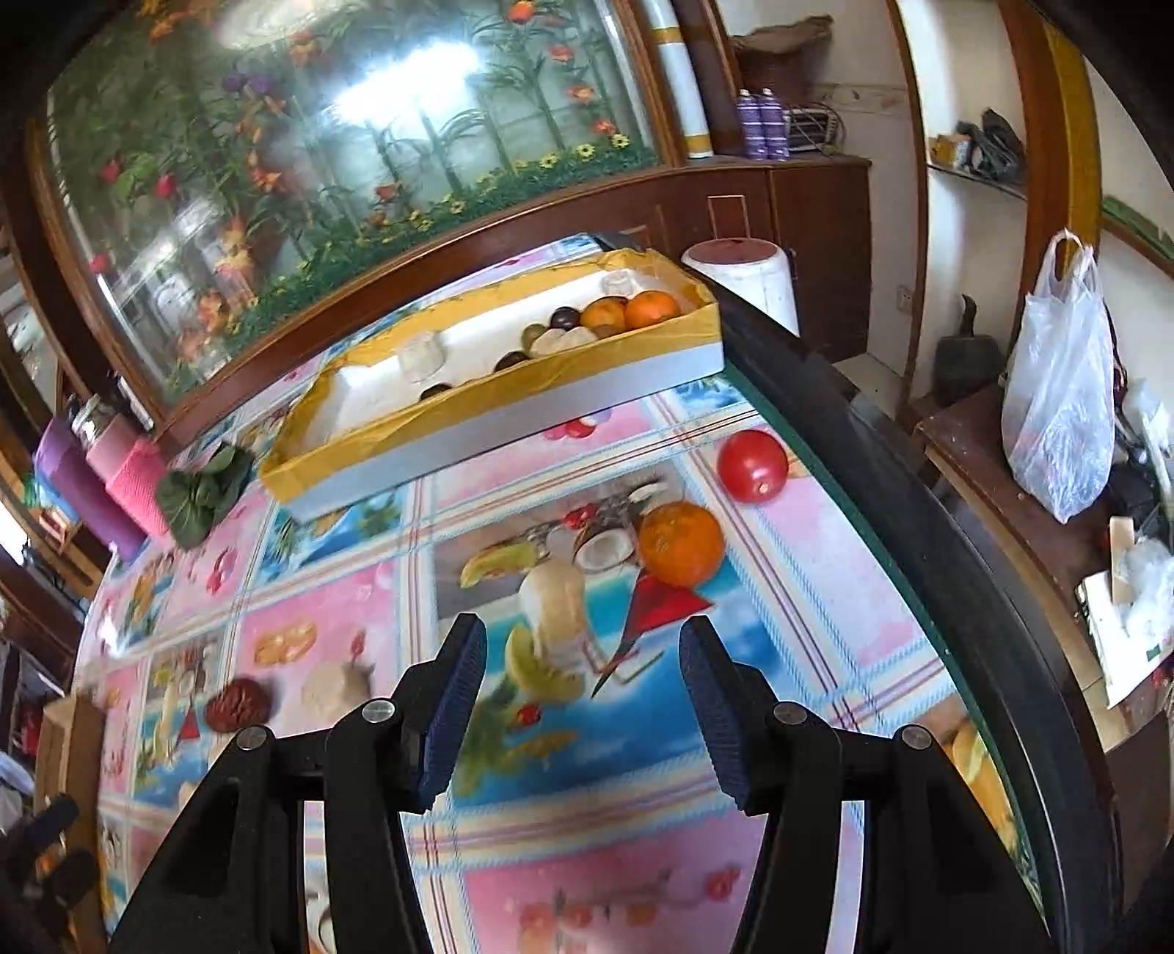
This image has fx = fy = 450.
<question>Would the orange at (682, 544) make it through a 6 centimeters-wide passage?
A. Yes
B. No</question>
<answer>A.</answer>
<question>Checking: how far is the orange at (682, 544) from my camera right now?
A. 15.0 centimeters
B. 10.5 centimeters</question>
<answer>A.</answer>
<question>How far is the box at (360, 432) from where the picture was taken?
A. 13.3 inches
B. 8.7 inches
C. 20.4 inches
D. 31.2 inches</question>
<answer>B.</answer>
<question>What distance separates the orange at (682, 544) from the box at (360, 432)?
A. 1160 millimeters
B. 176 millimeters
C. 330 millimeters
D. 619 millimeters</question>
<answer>B.</answer>
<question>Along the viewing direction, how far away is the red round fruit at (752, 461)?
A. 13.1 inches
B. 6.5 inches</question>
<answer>B.</answer>
